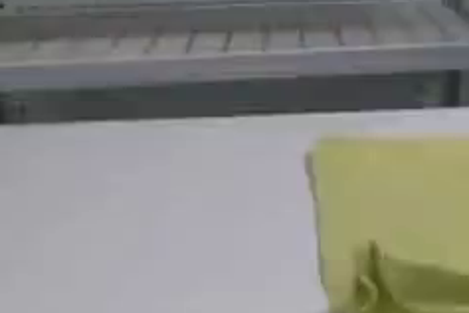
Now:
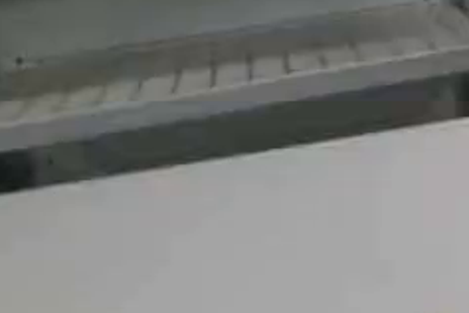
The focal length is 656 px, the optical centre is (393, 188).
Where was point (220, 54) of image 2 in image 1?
[202, 23]
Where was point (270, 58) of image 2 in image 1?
[251, 32]
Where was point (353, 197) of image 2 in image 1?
[262, 172]
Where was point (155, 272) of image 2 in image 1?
[30, 222]
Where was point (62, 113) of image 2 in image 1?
[27, 62]
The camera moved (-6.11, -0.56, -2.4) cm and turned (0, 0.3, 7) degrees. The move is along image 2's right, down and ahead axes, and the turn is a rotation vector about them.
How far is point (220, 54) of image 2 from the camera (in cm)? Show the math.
In image 1: (202, 23)
Lens distortion: small
Corrected for the turn = (202, 23) rotated by (0, -0.3, -7) degrees = (180, 47)
Shift in x = 180 - 220 = -40 px
Pixels from centre = 180 - 393 = -213 px
Depth = (focal length * move right - pixels from centre * move ahead) / shift = (656 * (-6.11) - (-213) * (-2.4)) / (-40) = (-4008.16 - 511.2) / (-40) = -4519.36 / (-40) = 113.0 cm
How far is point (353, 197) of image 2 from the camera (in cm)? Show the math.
In image 1: (262, 172)
Lens distortion: small
Corrected for the turn = (262, 172) rotated by (0, -0.3, -7) degrees = (257, 188)
Shift in x = 257 - 353 = -96 px
Pixels from centre = 257 - 393 = -136 px
Depth = (focal length * move right - pixels from centre * move ahead) / shift = (656 * (-6.11) - (-136) * (-2.4)) / (-96) = (-4008.16 - 326.4) / (-96) = -4334.56 / (-96) = 45.2 cm
